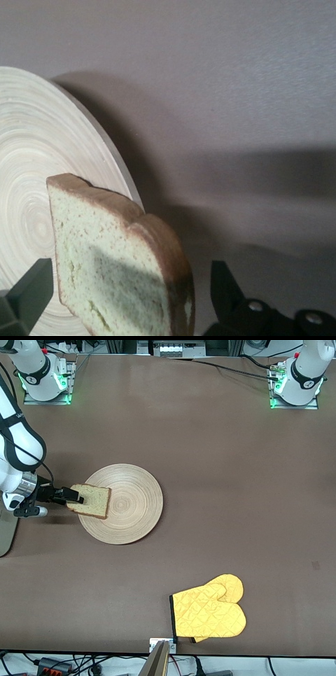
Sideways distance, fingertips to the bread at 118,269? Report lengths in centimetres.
left: 0.9
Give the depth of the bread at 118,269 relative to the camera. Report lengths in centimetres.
16.1
